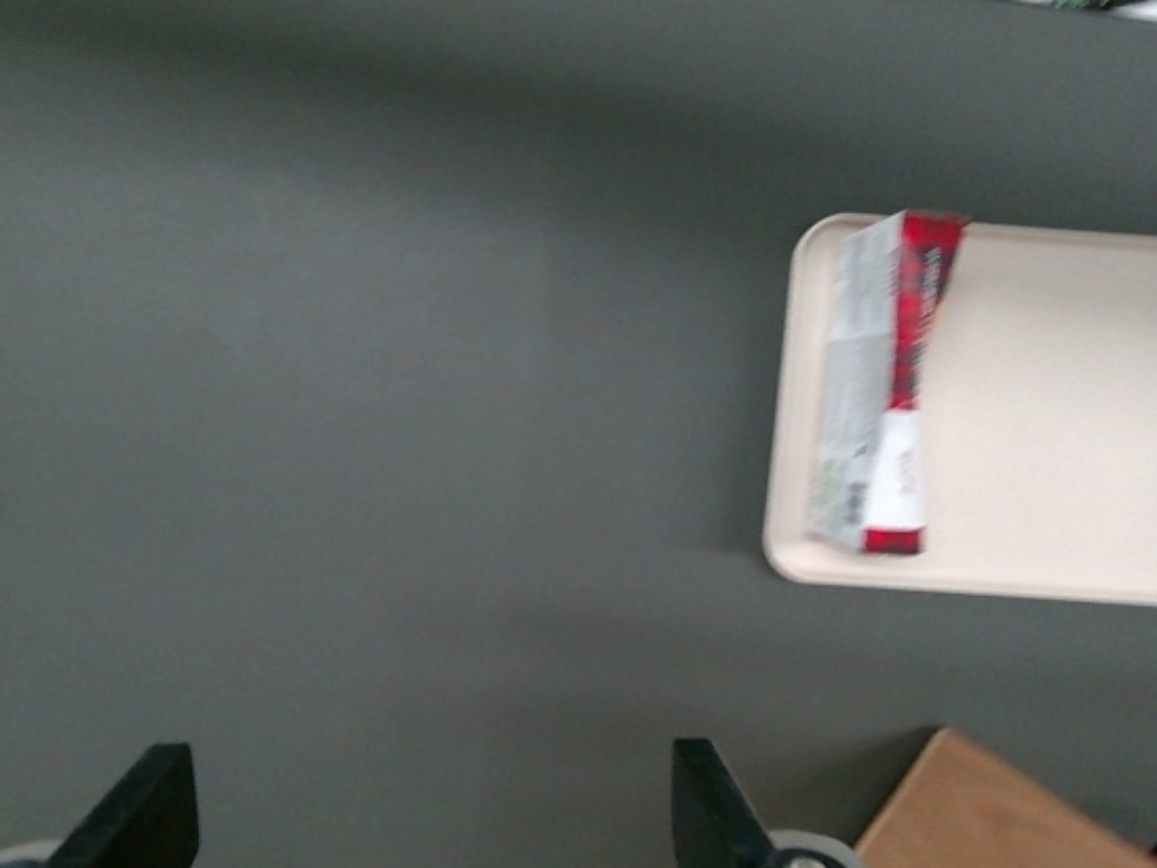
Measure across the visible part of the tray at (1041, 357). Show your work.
Real size ≈ 27.0 cm
Edges: (958, 590), (982, 224)
Size in the image = sqrt((982 - 958)^2 + (590 - 224)^2) = 367 px
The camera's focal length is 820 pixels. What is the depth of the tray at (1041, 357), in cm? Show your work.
Distance = focal length * real size / size in the image = 820 * 27.0 / 367 = 60.3 cm
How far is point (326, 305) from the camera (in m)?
0.595
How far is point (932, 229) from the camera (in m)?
0.492
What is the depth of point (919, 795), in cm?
60.2
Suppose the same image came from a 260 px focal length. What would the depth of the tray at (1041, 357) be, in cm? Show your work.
Distance = focal length * real size / size in the image = 260 * 27.0 / 367 = 19.1 cm
